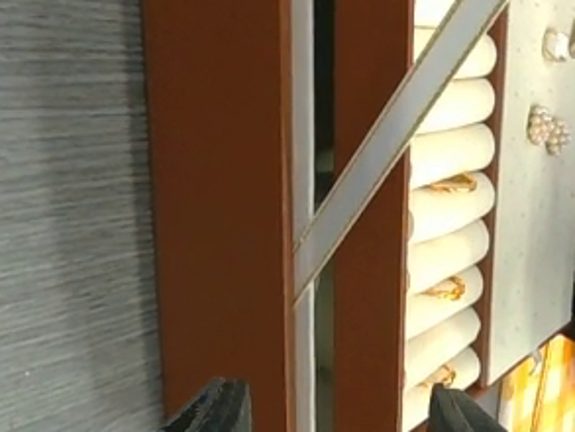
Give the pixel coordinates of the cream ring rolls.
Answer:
[450,215]

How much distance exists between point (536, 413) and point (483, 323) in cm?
34.1

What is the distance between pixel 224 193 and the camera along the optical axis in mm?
236

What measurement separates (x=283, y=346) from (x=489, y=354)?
8.2 cm

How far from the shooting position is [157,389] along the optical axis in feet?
0.889

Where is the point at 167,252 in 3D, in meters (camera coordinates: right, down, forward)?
(-0.039, 0.012, 0.258)

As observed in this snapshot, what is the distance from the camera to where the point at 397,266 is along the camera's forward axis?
0.216m

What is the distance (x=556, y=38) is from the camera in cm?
28.3

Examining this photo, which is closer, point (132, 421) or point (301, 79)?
point (301, 79)

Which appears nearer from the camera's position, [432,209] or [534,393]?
[432,209]

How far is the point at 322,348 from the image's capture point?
0.242 metres

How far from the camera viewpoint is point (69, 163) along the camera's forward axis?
235 mm

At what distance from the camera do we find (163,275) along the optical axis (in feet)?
0.857

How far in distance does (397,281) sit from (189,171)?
7.4 cm

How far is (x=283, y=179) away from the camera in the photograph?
0.221 metres

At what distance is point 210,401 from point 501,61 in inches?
6.79

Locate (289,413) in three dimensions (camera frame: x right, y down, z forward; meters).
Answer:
(0.001, 0.062, 0.237)

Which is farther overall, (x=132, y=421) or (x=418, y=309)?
(x=132, y=421)
